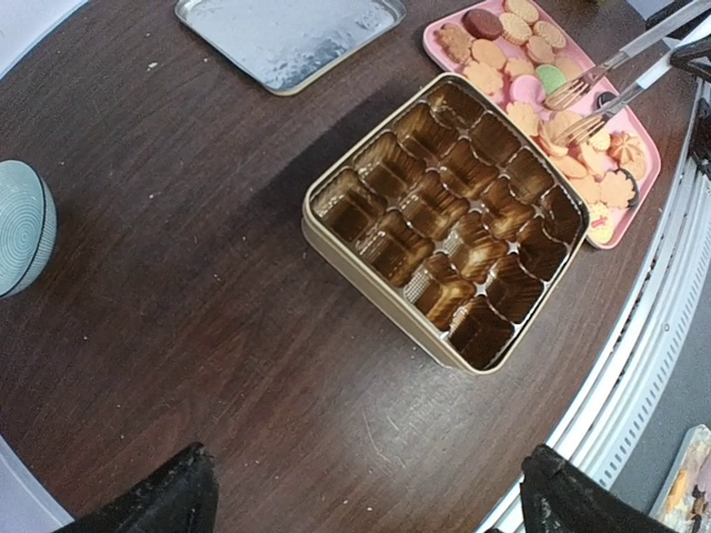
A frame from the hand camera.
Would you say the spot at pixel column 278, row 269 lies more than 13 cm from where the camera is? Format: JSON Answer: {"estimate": true}
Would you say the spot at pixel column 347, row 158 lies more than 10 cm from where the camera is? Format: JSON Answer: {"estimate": true}
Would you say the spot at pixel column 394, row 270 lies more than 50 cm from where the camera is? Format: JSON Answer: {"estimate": false}
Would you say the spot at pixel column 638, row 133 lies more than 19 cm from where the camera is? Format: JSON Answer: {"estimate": true}
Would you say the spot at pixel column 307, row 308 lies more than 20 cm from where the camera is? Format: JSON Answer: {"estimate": true}
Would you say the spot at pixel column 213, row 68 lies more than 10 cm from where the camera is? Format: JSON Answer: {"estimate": true}
